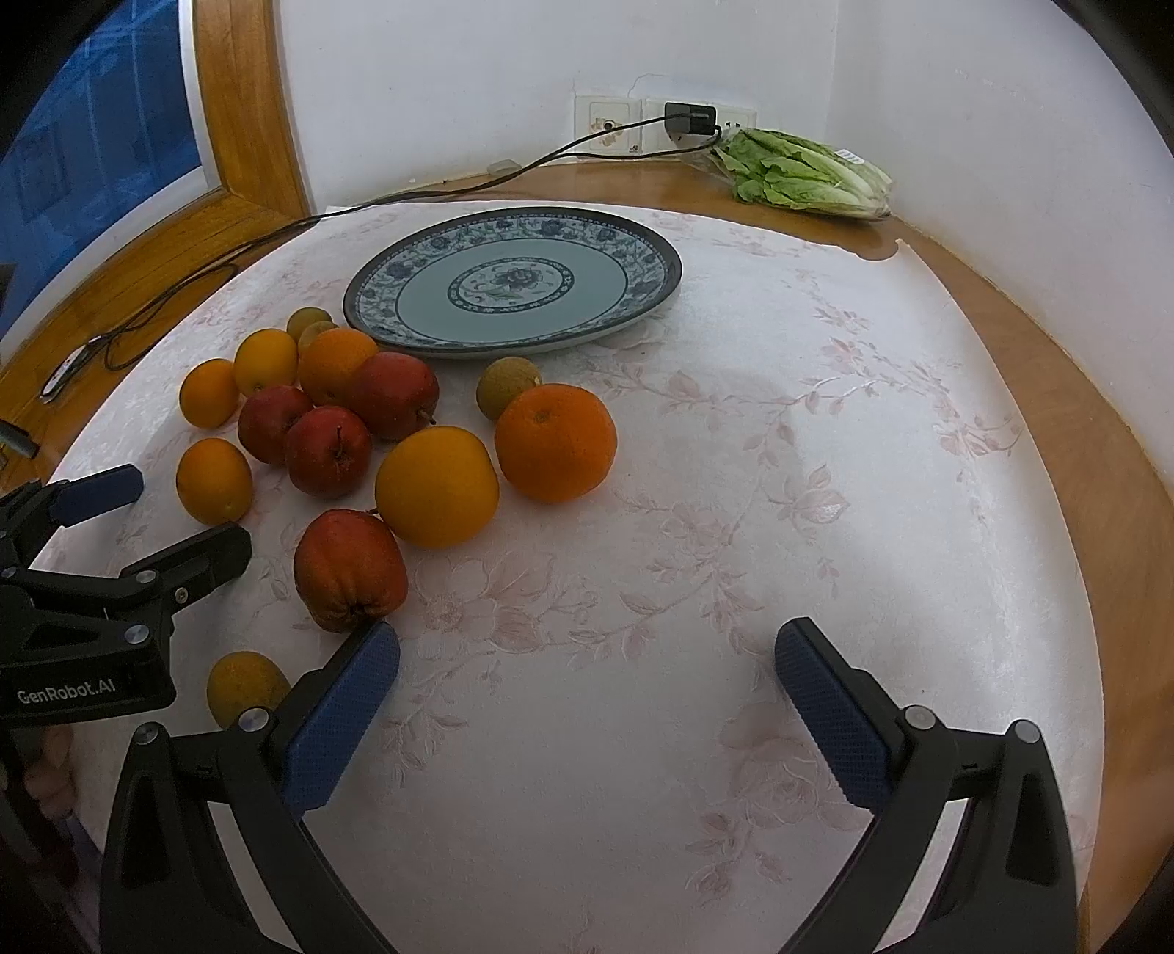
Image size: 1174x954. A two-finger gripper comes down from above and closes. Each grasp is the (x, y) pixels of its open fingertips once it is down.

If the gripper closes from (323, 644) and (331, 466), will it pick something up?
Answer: No

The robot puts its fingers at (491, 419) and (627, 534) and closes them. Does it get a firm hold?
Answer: Yes

